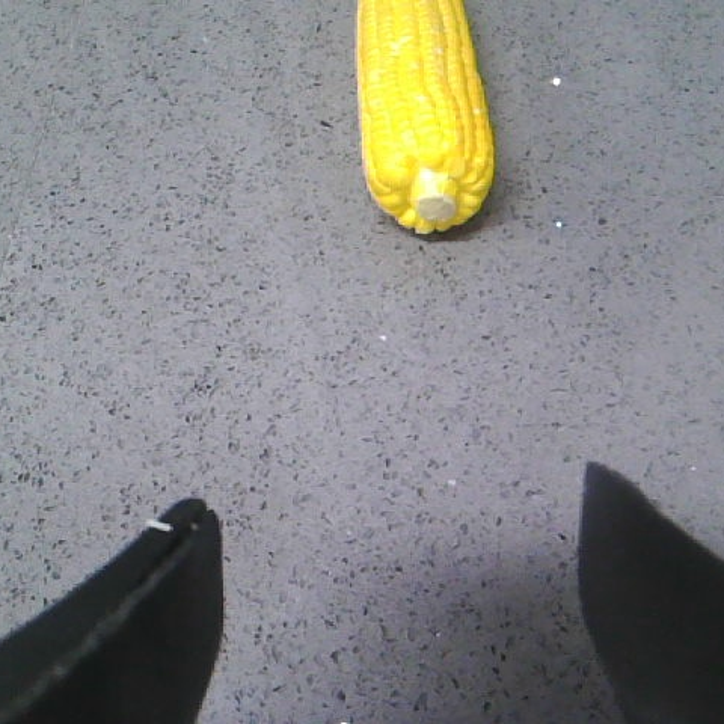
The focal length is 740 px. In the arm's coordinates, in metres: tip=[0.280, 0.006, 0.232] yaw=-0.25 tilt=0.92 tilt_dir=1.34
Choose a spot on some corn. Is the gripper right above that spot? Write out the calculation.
Corn: pixel (427, 131)
Where the gripper would land: (423, 673)
Gap right in the image ≈ 0.009 m
Gap up in the image ≈ 0.171 m
Image right, in the arm's axes = (cos(yaw), sin(yaw)) = (cos(-0.25), sin(-0.25)) = (0.969, -0.247)
Image up, in the arm's axes = (-sin(yaw), cos(yaw)) = (0.247, 0.969)
Move = gap right × image right + gap up × image up = 0.009 × (0.969, -0.247) + 0.171 × (0.247, 0.969) = (0.051, 0.163) m
Target = tip + move = (0.280, 0.006) + (0.051, 0.163) = (0.331, 0.169) m
Distance to move = √(0.051² + 0.163²) = 0.171 m
Lined up (within 0.02 m)? 0.171 ≥ 0.02, so no
